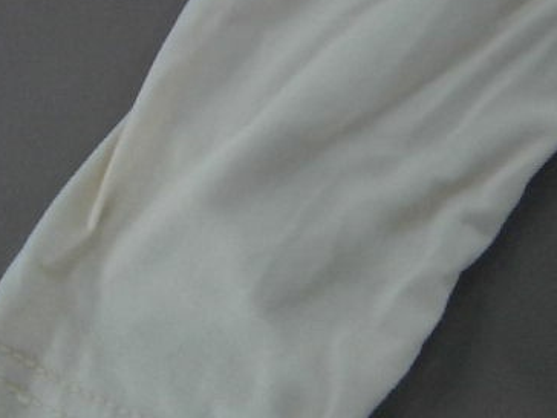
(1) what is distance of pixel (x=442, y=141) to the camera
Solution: ~17.3 cm
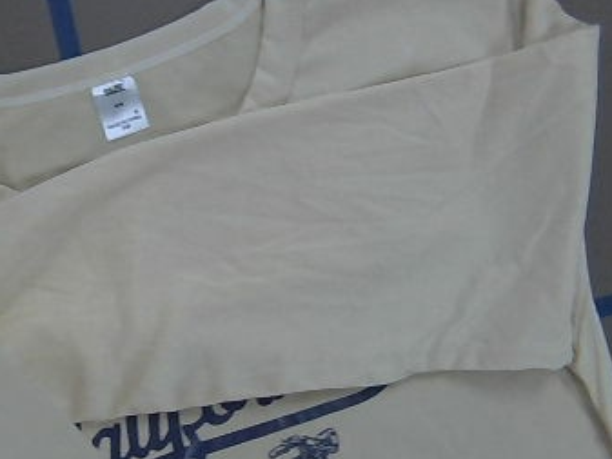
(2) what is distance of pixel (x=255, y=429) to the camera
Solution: ~39.6 cm
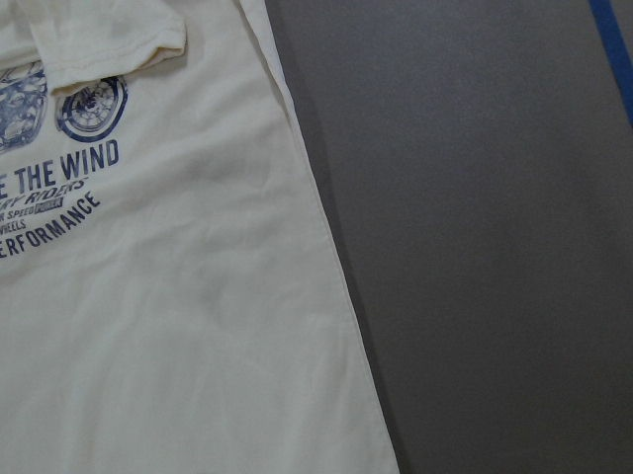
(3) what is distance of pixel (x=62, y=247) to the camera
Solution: ~27.4 cm
